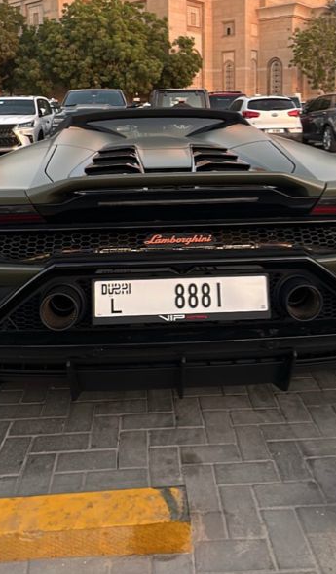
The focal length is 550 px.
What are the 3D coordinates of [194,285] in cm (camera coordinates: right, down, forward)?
(9, -2, 188)

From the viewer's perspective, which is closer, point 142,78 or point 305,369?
point 305,369

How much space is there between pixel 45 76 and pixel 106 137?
115 feet

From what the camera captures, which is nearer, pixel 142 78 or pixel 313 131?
pixel 313 131

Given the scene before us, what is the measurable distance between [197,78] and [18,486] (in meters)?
50.3

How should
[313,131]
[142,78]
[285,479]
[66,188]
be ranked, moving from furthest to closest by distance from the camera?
[142,78] > [313,131] > [285,479] > [66,188]

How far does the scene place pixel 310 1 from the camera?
52725 mm

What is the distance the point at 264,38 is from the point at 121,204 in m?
51.8

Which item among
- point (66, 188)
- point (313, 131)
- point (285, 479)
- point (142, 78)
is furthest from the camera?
point (142, 78)

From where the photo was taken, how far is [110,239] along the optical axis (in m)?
1.89

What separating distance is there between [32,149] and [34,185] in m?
0.84

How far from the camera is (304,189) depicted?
190 cm

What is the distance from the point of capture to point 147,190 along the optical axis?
1822mm

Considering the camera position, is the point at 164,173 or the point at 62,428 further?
the point at 62,428

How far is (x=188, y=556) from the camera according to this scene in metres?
1.85

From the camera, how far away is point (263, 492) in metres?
2.09

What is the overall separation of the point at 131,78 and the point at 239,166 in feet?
108

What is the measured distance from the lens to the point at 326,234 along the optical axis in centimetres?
199

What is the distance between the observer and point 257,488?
2114 millimetres

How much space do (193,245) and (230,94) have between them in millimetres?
24123

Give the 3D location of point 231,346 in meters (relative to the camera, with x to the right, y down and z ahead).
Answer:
(0.21, 0.19, 1.92)

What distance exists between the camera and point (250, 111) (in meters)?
14.3

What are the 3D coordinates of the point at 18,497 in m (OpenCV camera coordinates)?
(-0.51, 0.70, 2.06)
